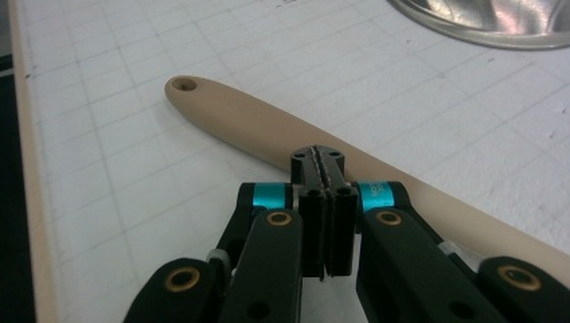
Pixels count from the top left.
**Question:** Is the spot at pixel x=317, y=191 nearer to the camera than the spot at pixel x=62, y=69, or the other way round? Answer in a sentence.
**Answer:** From the camera's viewpoint, the closer of the spot at pixel x=62, y=69 and the spot at pixel x=317, y=191 is the spot at pixel x=317, y=191.

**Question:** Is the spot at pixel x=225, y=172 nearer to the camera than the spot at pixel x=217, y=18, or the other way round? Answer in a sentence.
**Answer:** From the camera's viewpoint, the closer of the spot at pixel x=217, y=18 and the spot at pixel x=225, y=172 is the spot at pixel x=225, y=172.

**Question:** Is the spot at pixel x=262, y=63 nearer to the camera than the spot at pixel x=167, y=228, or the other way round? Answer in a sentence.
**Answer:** From the camera's viewpoint, the closer of the spot at pixel x=167, y=228 and the spot at pixel x=262, y=63 is the spot at pixel x=167, y=228.

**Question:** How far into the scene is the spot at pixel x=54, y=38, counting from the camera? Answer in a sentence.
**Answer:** The spot at pixel x=54, y=38 is at a depth of 181 millimetres.

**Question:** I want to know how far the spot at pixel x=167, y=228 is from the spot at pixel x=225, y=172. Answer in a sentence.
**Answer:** Taking depth into account, the spot at pixel x=167, y=228 and the spot at pixel x=225, y=172 are 31 millimetres apart.

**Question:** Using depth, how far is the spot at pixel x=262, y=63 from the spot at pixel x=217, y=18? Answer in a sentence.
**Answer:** From the spot at pixel x=262, y=63 to the spot at pixel x=217, y=18 it is 56 millimetres.

